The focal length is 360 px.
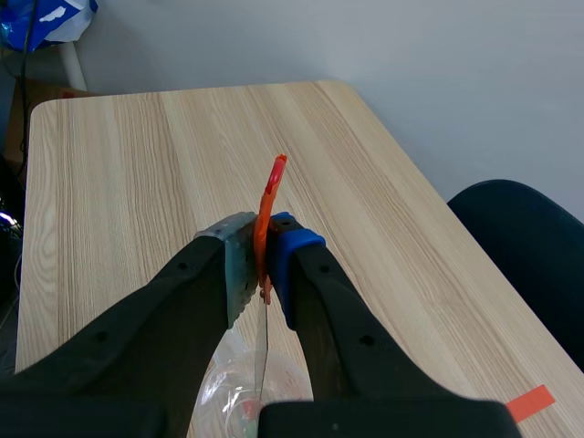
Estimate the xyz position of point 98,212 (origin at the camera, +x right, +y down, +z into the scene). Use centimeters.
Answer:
(-26.3, -0.7, 46.7)

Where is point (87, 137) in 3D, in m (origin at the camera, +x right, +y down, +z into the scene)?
(-0.325, -0.124, 0.547)

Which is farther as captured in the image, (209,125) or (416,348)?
(209,125)

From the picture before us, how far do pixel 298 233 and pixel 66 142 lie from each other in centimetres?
56.2

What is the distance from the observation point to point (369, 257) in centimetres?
49.3

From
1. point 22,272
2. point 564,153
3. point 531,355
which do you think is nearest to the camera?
point 22,272

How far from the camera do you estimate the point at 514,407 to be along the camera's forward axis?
1.297 ft

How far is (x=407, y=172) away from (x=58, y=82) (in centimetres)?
87.4

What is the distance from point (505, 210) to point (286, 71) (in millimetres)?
514

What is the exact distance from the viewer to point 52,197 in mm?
470

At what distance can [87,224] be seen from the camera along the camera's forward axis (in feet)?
1.488

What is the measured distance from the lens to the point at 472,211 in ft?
1.860

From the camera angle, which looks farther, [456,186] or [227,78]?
[456,186]

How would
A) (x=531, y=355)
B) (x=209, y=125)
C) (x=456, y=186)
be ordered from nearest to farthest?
1. (x=531, y=355)
2. (x=209, y=125)
3. (x=456, y=186)

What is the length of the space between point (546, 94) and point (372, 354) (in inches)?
32.93

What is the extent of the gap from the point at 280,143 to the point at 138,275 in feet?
1.030

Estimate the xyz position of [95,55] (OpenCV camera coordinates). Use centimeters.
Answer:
(-46.8, -37.6, 81.7)

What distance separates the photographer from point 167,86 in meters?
0.850

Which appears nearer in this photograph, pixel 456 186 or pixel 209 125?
pixel 209 125

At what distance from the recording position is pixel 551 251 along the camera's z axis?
1.630 ft

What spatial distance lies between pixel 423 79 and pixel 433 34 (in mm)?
88

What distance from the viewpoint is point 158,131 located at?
0.581 m

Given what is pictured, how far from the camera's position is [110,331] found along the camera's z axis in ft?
0.211
